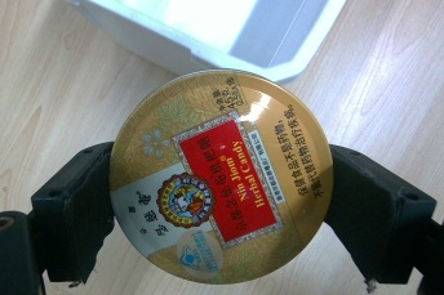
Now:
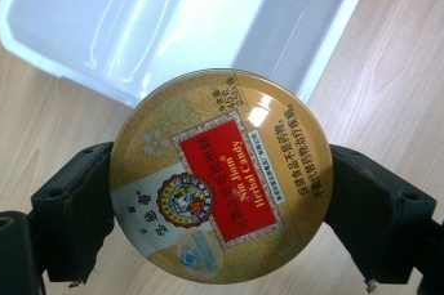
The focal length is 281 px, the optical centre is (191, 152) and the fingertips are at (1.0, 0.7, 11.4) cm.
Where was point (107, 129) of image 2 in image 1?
[112, 88]
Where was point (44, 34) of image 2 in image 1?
out of view
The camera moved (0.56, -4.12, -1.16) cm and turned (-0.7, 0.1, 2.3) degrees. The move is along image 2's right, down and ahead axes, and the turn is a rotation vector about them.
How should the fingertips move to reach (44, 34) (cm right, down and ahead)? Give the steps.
In image 1: out of view, so can't triangulate
Depth by eye ≈ 18.9 cm
Right of the camera = (x − centre x) × depth ÷ focal length = (44 − 191) × 18.9 ÷ 281 = -9.9 cm
Down from the camera = (y − centre y) × depth ÷ focal length = (34 − 152) × 18.9 ÷ 281 = -7.9 cm
Offset = (right, down, depth) − fingertips = (-9.9, -7.9, 18.9) − (1.0, 0.7, 11.4) = (-10.9, -8.6, 7.5) cm
Would the fingertips close on that exact spot? no
